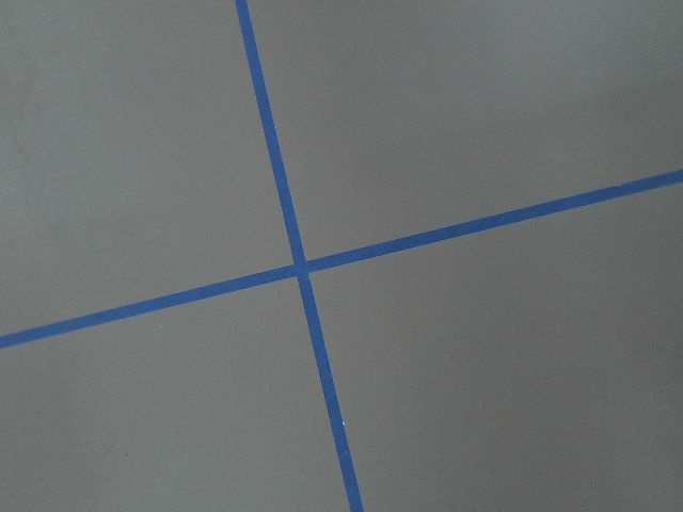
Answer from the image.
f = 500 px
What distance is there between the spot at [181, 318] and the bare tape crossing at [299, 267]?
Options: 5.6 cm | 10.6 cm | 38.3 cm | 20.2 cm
10.6 cm
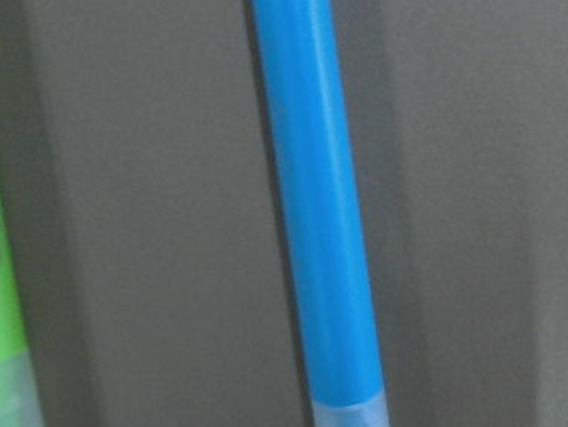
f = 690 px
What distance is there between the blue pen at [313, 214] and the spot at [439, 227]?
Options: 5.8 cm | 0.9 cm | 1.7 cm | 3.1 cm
3.1 cm
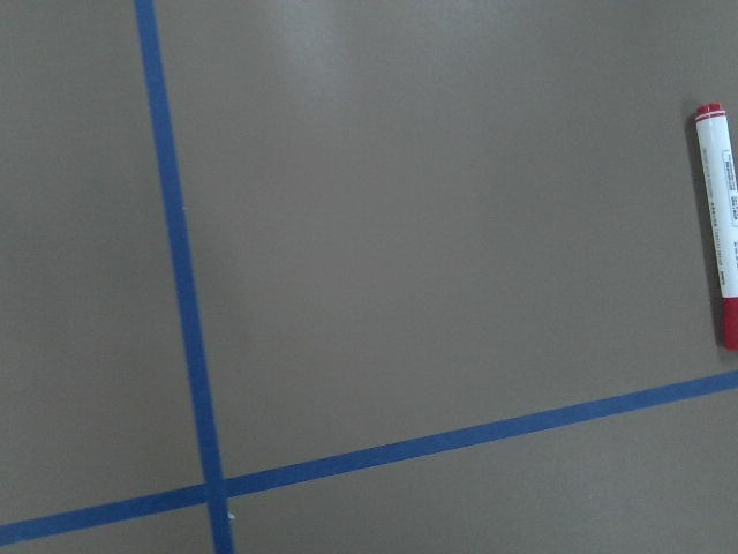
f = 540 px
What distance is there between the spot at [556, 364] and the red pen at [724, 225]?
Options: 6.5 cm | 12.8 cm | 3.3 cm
12.8 cm
